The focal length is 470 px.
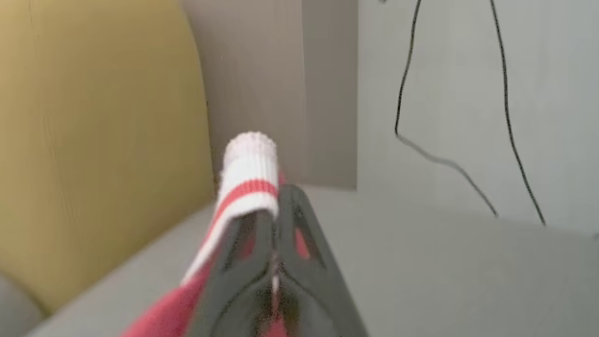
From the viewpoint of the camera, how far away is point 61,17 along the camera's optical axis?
1.646 ft

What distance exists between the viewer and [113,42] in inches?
21.85

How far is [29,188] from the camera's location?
20.53 inches

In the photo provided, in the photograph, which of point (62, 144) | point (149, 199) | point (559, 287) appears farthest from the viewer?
point (149, 199)

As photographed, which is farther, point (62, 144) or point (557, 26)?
point (557, 26)

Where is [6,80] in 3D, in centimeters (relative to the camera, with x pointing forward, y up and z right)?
(48.4, 9.6, -31.6)

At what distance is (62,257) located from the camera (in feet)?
1.83

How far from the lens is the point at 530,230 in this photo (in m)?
0.54

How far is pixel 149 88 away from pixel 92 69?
0.305 ft

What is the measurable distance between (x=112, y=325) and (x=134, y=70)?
33.6 centimetres

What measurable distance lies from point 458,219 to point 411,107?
348 mm

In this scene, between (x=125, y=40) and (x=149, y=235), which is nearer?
(x=125, y=40)

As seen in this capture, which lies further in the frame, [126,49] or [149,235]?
[149,235]

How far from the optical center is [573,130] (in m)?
0.75

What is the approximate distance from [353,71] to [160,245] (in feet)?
1.60

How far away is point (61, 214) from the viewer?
1.770ft

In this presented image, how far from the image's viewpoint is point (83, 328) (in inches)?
15.01

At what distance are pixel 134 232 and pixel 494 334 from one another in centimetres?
45.6

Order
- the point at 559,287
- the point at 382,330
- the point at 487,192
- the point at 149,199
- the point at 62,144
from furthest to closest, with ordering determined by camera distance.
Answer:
the point at 487,192 → the point at 149,199 → the point at 62,144 → the point at 559,287 → the point at 382,330

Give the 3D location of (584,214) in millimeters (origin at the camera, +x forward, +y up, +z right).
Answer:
(790, -75, 465)

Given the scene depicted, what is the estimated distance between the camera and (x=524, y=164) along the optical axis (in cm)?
80.6

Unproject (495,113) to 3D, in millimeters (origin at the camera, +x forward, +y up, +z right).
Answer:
(804, 92, 328)

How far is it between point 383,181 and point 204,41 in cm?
43.6
